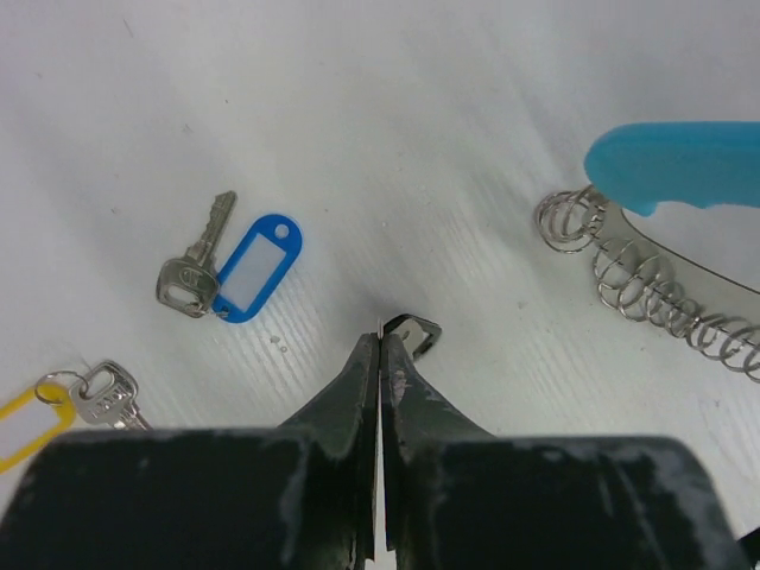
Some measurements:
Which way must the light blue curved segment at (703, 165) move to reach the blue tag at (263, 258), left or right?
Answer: Left
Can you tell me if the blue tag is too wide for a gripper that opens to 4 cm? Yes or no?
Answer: No
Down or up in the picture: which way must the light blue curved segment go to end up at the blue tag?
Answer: Down
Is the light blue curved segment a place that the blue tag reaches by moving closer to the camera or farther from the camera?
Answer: Closer
